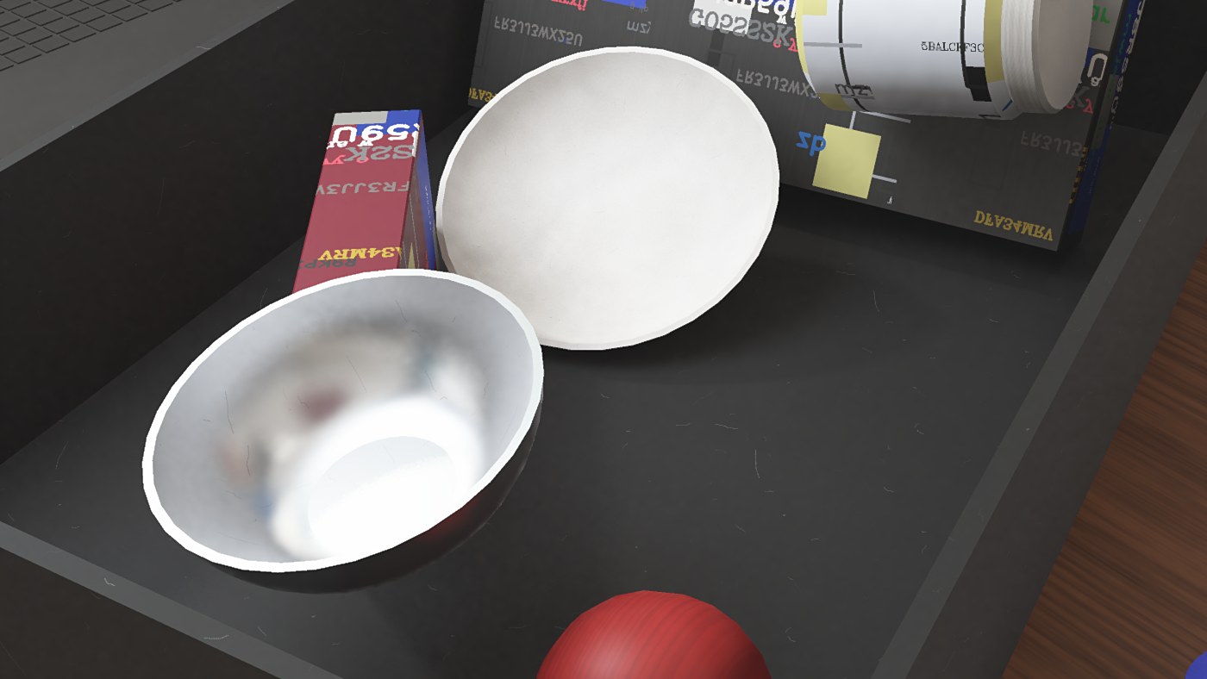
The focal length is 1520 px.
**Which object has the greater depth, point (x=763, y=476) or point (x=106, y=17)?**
point (x=106, y=17)

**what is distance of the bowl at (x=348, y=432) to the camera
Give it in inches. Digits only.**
20.6

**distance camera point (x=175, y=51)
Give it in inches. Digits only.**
36.1

